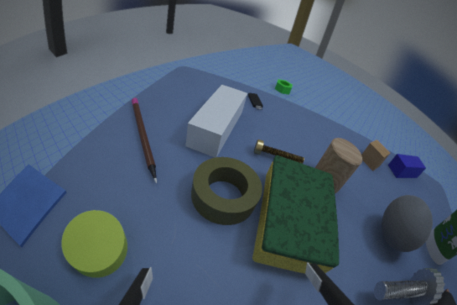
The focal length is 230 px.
The sponge at [298, 218] is located 6 centimeters from the end effector's fingertips.
To line the gripper up with the cylinder, it should move 10 centimeters right and 6 centimeters up.
Centering the claw on the bolt at [276, 152] means moving it 5 centimeters right and 7 centimeters up.
Pointing the fingers straight at the cap calls for a shift of 9 centimeters left and 1 centimeter up.
